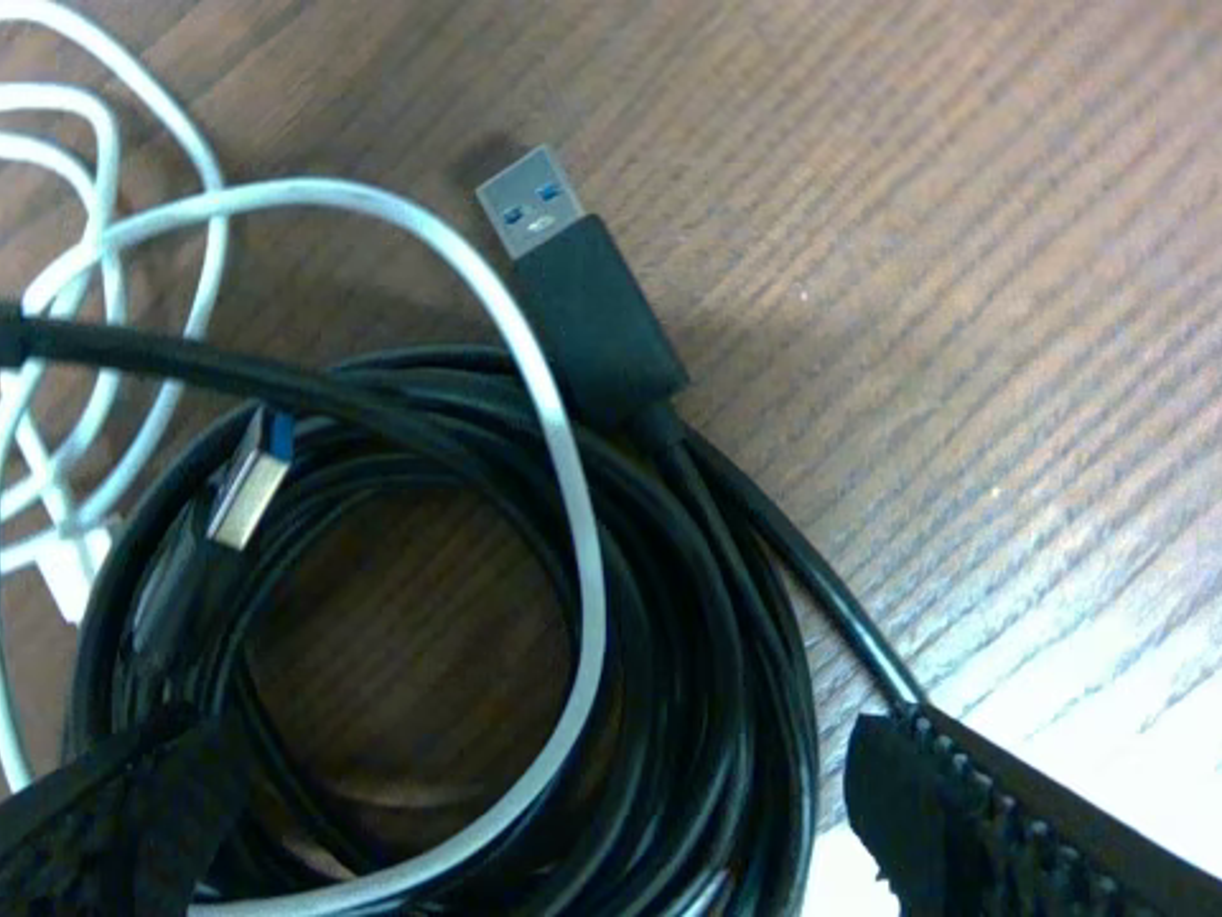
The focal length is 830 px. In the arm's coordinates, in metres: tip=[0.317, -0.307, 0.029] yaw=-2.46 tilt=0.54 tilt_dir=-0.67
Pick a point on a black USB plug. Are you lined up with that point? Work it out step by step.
Black USB plug: pixel (622, 373)
Going straight down, the gripper lands at: (554, 728)
Offset right in the picture ≈ 0.009 m
Offset up in the picture ≈ 0.047 m
Picture right, in the arm's axes = (cos(yaw), sin(yaw)) = (cos(-2.46), sin(-2.46)) = (-0.777, -0.630)
Picture up, in the arm's axes = (-sin(yaw), cos(yaw)) = (0.630, -0.777)
Move = offset right * picture right + offset up * picture up = 0.009 * (-0.777, -0.630) + 0.047 * (0.630, -0.777) = (0.023, -0.042) m
Goal = tip + move = (0.317, -0.307) + (0.023, -0.042) = (0.340, -0.349) m
Length of the move = sqrt(0.023^2 + (-0.042)^2) = 0.048 m
Lined up (within 0.02 m)? 0.048 >= 0.02, so no
